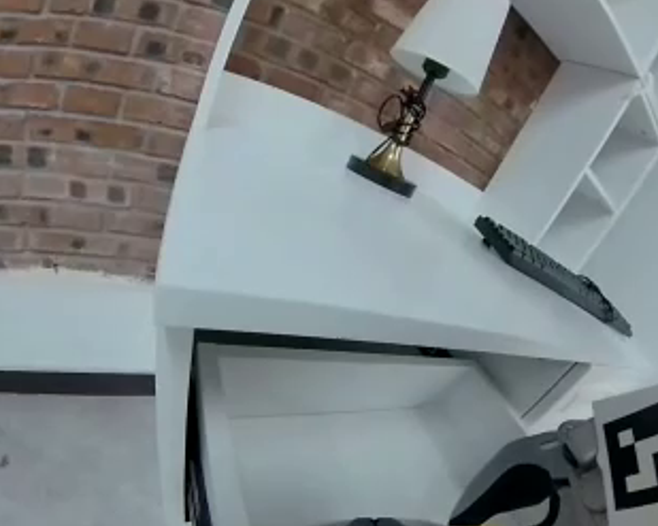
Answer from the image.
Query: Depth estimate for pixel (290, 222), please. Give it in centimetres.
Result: 19.1 centimetres
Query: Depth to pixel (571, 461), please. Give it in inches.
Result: 5.6 inches
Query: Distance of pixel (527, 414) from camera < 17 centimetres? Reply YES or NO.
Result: NO
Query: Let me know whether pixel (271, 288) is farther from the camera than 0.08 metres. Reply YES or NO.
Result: YES
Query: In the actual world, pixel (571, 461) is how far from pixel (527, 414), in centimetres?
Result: 20.8 centimetres
